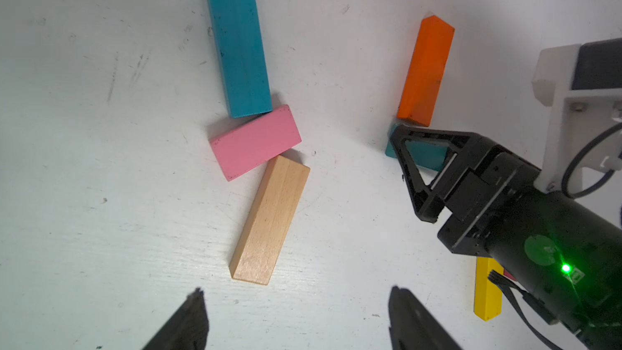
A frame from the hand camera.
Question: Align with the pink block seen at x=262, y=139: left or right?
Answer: left

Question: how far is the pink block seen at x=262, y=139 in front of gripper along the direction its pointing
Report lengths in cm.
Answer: 11.2

